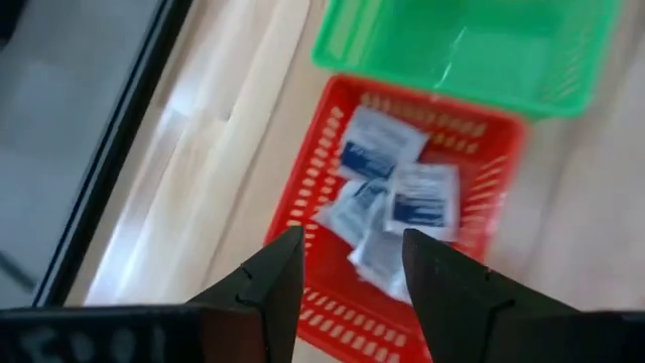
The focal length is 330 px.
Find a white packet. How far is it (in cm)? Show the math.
Position in the image: (384, 142)
Endpoints: (366, 177), (394, 118)
Size in the image = sqrt((394 - 366)^2 + (177 - 118)^2) = 65 px
Actual size: about 4.4 cm
Distance = focal length * actual size / size in the image = 330 * 4.4 / 65 = 22.3 cm
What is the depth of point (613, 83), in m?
0.20
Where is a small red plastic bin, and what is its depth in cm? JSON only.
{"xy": [357, 324], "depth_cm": 20.9}
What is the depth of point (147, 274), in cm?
29.0
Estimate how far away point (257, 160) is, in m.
0.27
